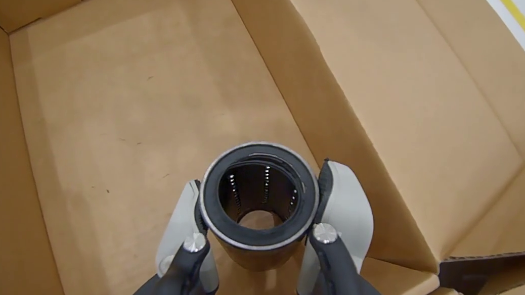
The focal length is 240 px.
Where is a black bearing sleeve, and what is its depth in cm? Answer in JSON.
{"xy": [262, 239], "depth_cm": 9.8}
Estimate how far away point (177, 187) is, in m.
0.18
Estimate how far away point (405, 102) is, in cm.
14.4
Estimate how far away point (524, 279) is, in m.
0.09
